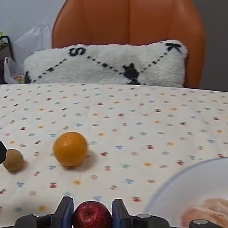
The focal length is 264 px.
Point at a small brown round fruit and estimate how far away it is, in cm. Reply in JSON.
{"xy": [13, 160], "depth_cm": 28.7}
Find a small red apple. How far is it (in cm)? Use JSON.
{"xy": [91, 220], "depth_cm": 11.7}
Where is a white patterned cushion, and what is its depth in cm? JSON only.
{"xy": [108, 65], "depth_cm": 73.2}
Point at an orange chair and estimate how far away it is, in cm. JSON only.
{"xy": [129, 18], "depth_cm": 80.0}
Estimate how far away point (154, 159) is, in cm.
29.7
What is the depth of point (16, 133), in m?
0.359
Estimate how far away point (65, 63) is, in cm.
72.2
